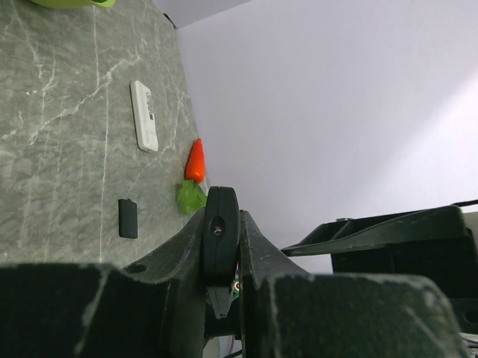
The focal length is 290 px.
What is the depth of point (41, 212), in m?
0.31
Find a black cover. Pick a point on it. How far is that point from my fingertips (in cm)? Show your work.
Where the fingertips would meet: at (226, 215), depth ≈ 14.9 cm
Black cover: at (128, 218), depth ≈ 43.6 cm
Forward = object depth − fingertip depth = 43.6 − 14.9 = 28.7 cm
Right of the fingertips ≈ -15.9 cm
Down from the fingertips ≈ 3.9 cm
Distance = √(forward² + right² + down²) = √(28.7² + (-15.9)² + 3.9²) = 33.0 cm
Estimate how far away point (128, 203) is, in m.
0.44
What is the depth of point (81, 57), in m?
0.42
